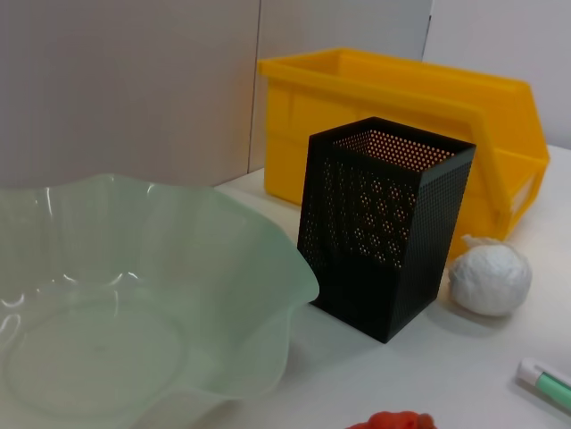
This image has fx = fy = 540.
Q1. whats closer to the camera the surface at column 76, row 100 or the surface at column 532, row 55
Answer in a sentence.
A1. The closer one is the surface at column 76, row 100.

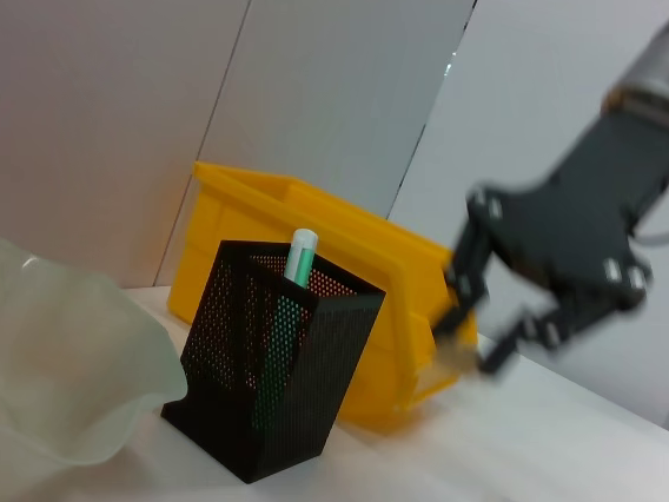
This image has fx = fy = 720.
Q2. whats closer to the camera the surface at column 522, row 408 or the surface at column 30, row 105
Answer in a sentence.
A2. The closer one is the surface at column 30, row 105.

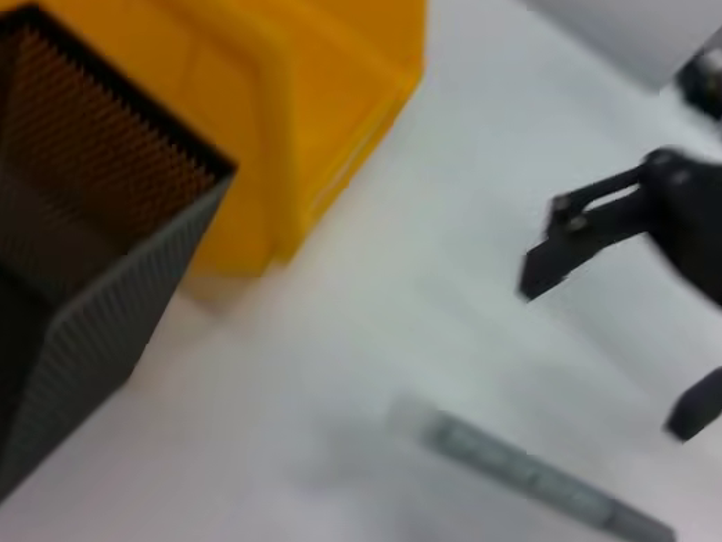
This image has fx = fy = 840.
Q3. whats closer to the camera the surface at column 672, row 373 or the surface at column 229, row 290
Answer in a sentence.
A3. The closer one is the surface at column 229, row 290.

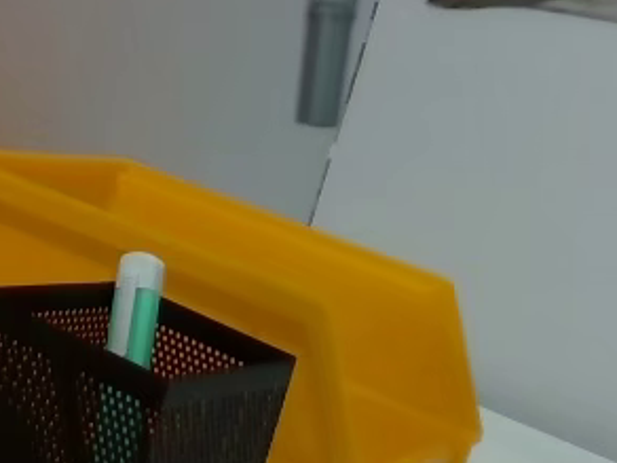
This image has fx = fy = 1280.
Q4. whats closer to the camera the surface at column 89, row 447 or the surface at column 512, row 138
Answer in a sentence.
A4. The closer one is the surface at column 89, row 447.

